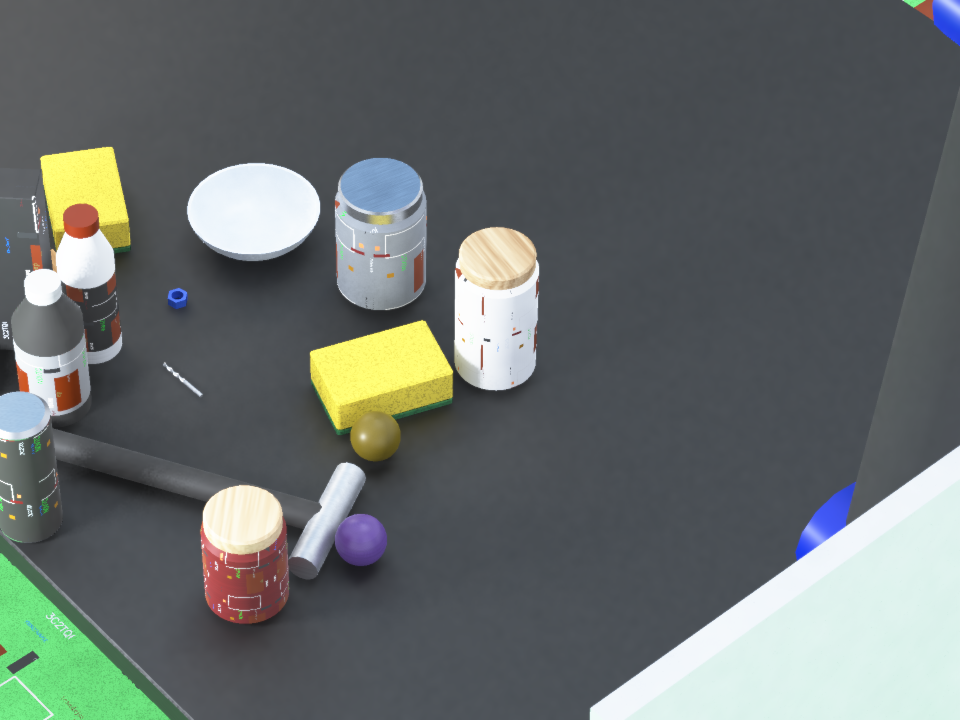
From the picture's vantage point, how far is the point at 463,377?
2.759 metres

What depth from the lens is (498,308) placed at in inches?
105.47

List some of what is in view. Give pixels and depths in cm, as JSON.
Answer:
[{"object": "bowl", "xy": [253, 211], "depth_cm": 290.6}, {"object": "sponge", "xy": [381, 375], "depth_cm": 271.5}]

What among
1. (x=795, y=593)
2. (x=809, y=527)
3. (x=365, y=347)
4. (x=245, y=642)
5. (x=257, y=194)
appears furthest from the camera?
(x=257, y=194)

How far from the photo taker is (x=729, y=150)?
297.8 centimetres

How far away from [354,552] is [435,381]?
0.651ft

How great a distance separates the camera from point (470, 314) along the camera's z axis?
106.13 inches

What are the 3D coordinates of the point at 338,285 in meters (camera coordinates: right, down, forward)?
(-0.126, -0.066, 2.835)

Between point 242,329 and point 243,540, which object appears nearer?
point 243,540

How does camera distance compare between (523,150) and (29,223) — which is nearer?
(29,223)

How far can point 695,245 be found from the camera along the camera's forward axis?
9.478ft

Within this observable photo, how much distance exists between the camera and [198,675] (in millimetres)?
2537

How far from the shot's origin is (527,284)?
8.790 ft

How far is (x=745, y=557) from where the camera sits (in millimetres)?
2631

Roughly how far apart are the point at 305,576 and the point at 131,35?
0.711m

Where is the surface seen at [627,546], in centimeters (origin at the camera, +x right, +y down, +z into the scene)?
(12.2, 15.5, 263.8)

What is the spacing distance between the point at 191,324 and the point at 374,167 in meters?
0.215

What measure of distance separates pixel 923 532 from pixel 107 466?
84.0cm
